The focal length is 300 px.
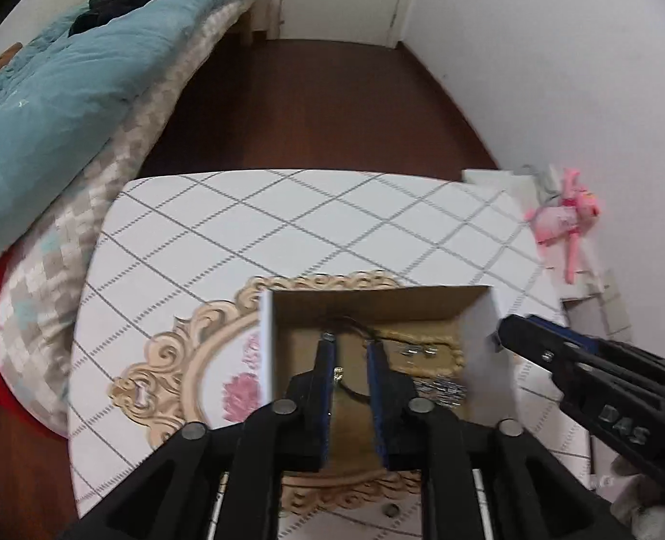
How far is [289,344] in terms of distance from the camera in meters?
0.24

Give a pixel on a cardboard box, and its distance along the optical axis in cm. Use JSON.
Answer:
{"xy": [373, 303], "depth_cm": 21.4}

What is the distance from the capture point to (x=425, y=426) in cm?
6.7

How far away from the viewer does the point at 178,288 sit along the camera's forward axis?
0.25m

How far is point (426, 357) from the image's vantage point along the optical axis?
24.5cm

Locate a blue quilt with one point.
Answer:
(54,102)

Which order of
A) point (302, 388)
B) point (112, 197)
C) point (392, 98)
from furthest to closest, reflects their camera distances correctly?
point (392, 98) > point (112, 197) > point (302, 388)

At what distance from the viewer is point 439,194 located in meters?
0.35

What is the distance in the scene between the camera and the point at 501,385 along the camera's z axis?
188mm

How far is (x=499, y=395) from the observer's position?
0.19 m

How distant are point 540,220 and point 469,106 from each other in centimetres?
76.9

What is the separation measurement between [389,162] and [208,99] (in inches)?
34.59

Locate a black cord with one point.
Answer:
[357,327]

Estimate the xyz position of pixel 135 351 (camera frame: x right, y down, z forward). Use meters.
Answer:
(-0.177, 0.072, 0.216)

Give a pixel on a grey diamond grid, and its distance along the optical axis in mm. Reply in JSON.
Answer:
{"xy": [295, 228], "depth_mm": 296}

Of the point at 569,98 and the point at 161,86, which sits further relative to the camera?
the point at 569,98

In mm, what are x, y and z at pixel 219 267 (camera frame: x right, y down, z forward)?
(-106, -2, 266)

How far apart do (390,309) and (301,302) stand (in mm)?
72

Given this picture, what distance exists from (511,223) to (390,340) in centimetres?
24.8

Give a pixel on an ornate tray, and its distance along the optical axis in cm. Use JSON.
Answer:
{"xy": [184, 354], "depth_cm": 22.3}

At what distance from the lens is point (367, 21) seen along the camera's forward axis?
1.48 meters

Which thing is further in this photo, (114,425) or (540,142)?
(540,142)
